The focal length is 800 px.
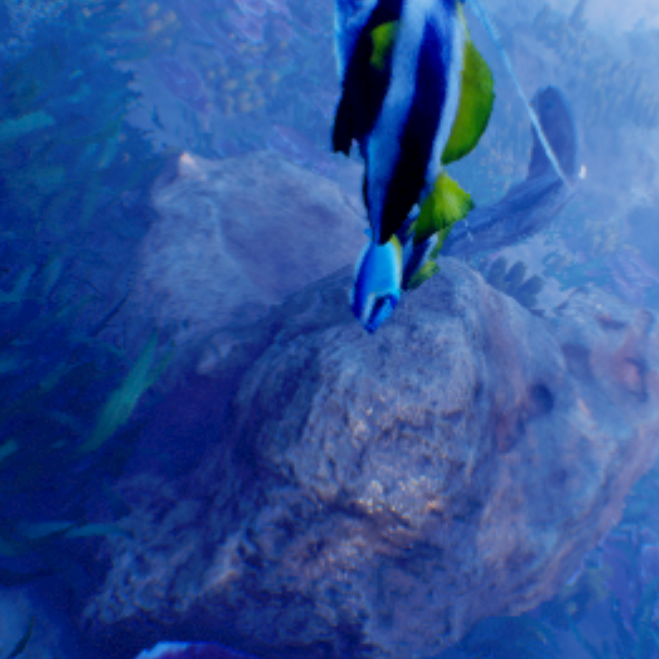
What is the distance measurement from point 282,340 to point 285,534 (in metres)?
1.27

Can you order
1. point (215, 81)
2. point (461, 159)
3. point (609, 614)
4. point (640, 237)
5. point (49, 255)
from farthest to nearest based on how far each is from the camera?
point (640, 237) → point (215, 81) → point (609, 614) → point (49, 255) → point (461, 159)

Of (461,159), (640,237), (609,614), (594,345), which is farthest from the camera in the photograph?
(640,237)

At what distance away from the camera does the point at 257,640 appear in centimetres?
503

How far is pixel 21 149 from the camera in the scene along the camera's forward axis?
265 inches

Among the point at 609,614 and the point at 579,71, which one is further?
the point at 579,71

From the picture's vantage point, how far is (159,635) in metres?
4.89

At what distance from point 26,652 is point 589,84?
495 inches

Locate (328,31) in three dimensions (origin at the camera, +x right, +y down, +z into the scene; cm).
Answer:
(4, -415, 1101)

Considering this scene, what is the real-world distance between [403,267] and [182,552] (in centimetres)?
237

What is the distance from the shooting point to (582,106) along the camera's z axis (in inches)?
549

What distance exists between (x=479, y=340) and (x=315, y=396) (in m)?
1.37

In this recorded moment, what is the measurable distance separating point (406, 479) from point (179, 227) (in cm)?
326

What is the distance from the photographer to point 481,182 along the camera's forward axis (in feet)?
41.6

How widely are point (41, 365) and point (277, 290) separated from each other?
104 inches

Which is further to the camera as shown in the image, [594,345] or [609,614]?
[609,614]

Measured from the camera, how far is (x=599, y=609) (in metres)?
8.93

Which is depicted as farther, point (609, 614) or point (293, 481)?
point (609, 614)

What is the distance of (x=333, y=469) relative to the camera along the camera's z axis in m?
4.88

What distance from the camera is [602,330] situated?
7.66m

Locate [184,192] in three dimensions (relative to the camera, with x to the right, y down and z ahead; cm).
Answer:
(-122, -123, 730)

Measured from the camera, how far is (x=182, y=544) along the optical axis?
4952mm

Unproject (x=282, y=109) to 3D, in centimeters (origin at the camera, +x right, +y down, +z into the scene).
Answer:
(-56, -300, 1092)
